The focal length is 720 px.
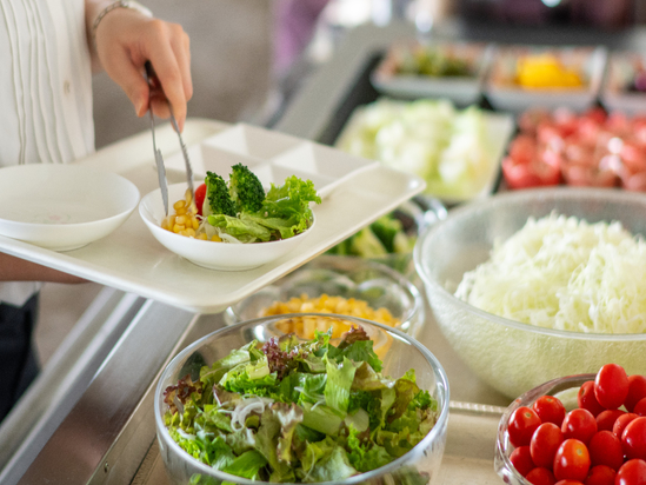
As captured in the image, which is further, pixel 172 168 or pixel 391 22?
pixel 391 22

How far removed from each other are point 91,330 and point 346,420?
620 millimetres

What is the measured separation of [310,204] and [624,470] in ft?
1.68

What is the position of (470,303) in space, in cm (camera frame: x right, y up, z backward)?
(23, -9, -109)

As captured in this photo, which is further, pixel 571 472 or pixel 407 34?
pixel 407 34

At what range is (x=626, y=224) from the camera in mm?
1286

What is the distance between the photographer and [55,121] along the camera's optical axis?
3.91ft

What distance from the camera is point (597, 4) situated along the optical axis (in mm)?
2672

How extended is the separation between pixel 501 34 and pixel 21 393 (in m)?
2.02

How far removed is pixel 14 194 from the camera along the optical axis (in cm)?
101

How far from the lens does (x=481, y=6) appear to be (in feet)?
9.03

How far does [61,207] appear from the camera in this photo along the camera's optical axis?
3.26 ft

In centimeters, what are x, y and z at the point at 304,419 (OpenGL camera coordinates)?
(-2, -18, -75)

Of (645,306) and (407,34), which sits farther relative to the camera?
(407,34)

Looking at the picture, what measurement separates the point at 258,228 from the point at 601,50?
193cm

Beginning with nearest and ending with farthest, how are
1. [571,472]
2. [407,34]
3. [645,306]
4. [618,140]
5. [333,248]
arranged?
1. [571,472]
2. [645,306]
3. [333,248]
4. [618,140]
5. [407,34]

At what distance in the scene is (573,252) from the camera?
3.58 feet

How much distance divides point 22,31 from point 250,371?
26.3 inches

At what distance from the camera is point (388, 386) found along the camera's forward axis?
80 centimetres

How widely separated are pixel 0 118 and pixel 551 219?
0.90 metres

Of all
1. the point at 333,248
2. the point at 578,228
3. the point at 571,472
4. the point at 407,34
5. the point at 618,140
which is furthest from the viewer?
the point at 407,34

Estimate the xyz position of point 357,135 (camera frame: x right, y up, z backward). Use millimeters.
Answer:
(95, 296, -2000)

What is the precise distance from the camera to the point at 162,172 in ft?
3.08
